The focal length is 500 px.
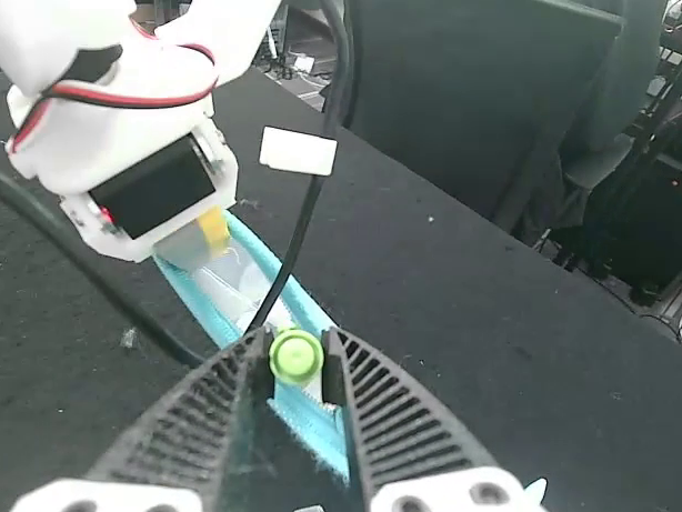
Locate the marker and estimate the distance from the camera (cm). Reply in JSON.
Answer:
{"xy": [294, 353], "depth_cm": 12.1}

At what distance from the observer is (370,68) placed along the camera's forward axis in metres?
0.837

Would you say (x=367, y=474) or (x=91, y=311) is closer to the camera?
(x=367, y=474)

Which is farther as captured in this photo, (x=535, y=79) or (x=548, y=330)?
(x=535, y=79)

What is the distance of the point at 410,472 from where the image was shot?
0.083 metres

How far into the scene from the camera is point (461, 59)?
73.3cm

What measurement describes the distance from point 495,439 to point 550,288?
0.558 feet

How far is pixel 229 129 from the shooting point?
52.6 centimetres

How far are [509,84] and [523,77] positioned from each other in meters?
0.023

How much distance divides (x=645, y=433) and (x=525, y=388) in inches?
3.59

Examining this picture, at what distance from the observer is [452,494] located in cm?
7.6

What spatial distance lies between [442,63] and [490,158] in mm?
161

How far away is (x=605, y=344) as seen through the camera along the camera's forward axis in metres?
0.415

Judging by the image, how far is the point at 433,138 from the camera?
0.826 meters

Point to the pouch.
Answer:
(253, 292)

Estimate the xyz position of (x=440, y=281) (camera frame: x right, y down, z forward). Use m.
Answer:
(0.086, 0.022, 0.431)

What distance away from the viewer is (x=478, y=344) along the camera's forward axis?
15.37 inches

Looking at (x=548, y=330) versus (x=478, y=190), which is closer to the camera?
(x=548, y=330)

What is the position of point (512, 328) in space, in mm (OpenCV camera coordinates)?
(141, 59, 409)
